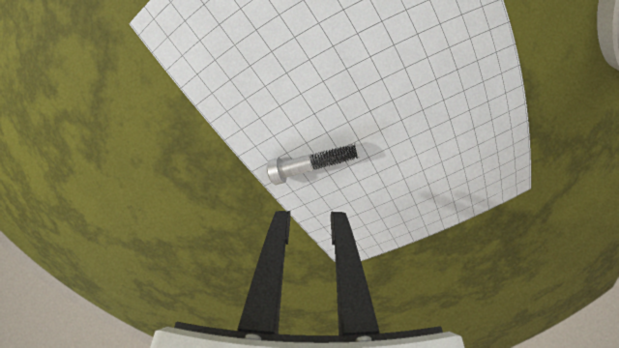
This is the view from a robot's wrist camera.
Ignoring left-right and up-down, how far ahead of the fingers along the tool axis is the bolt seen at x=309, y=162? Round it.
2 in along the approach axis.
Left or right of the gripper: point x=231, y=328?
Should be left.
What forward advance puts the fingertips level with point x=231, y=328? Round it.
Point x=231, y=328 is 3 in ahead.
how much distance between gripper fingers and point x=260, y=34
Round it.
It measures 4 in.
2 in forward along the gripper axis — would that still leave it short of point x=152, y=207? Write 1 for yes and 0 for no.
1
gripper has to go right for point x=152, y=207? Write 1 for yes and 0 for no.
0
